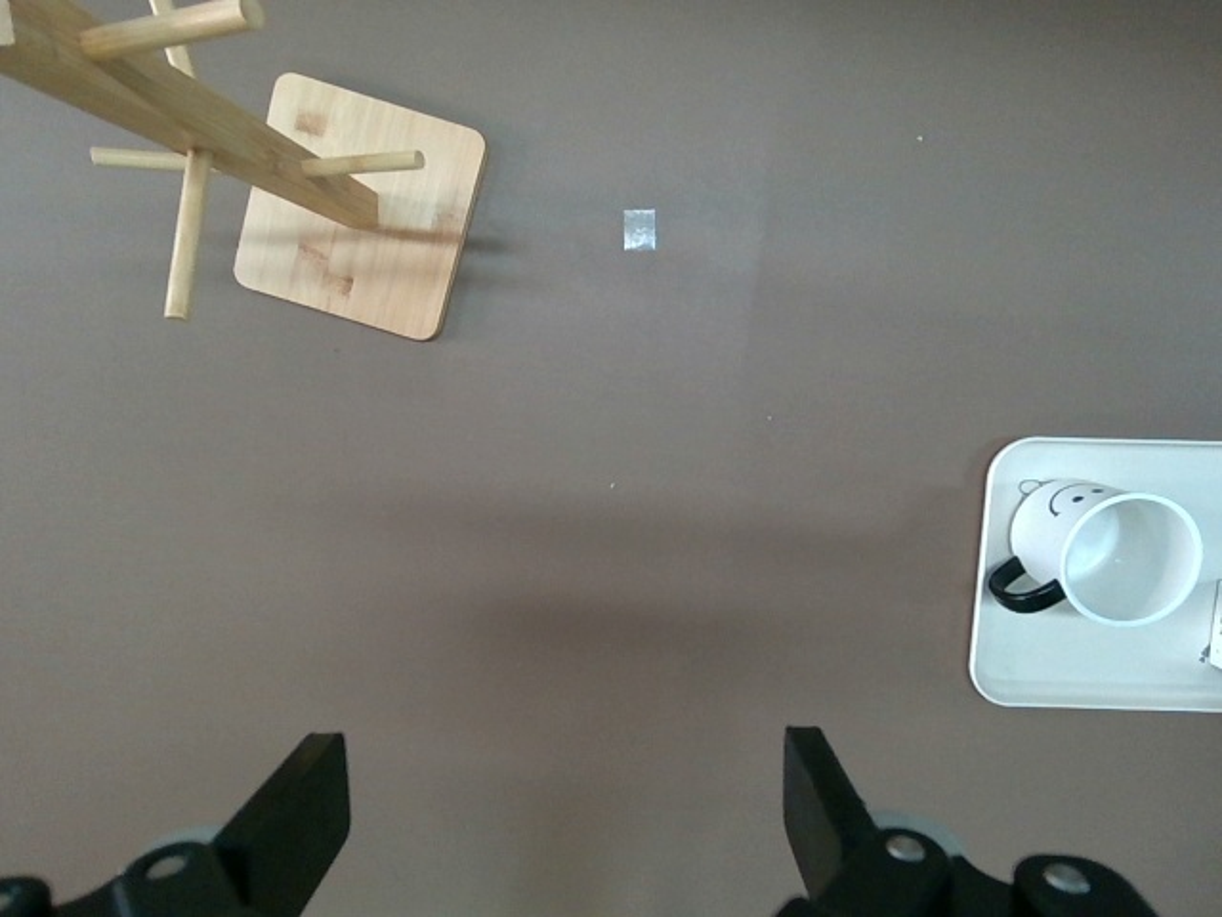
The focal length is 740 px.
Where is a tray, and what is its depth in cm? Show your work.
Pixel: (1054, 658)
Edges: (1095, 708), (1101, 441)
Apparent size = sqrt((1101 - 1095)^2 + (708 - 441)^2) = 267 px
Real size ≈ 22.1 cm
Distance from the camera = focal length * real size / apparent size = 740 * 22.1 / 267 = 61.3 cm
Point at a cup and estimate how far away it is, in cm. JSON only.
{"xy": [1114, 553], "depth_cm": 57.1}
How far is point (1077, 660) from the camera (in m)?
0.60
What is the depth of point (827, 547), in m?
0.59
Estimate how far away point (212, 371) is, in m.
0.58
